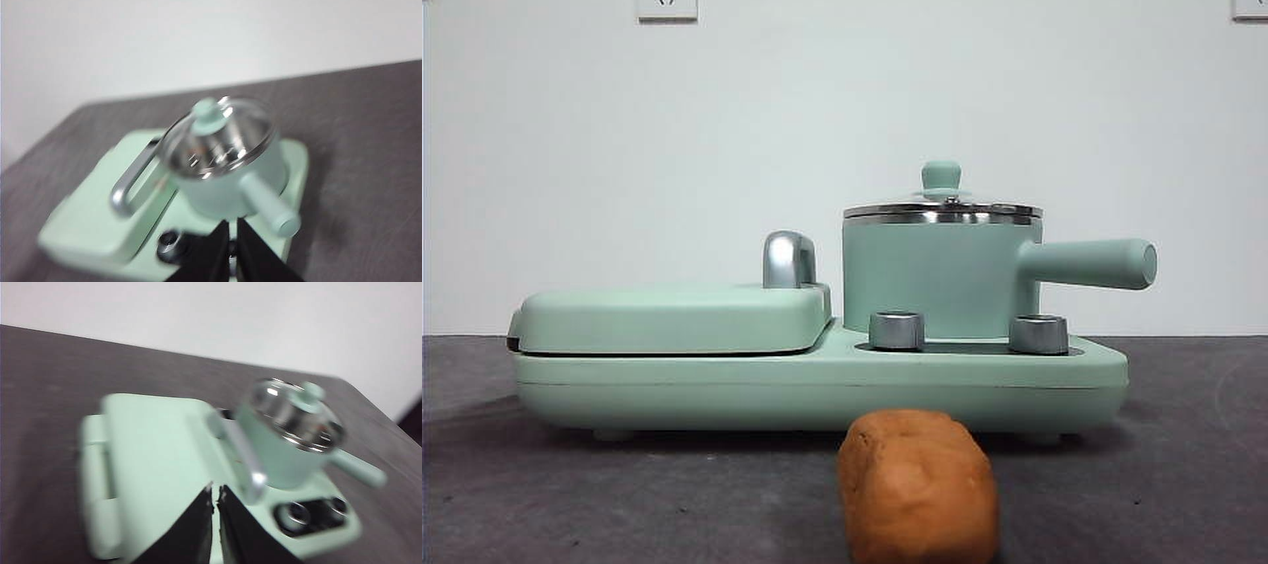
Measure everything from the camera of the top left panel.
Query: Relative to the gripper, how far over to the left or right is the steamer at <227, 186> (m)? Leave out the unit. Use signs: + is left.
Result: 0.005
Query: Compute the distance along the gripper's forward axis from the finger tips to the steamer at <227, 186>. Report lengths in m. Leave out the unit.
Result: 0.223
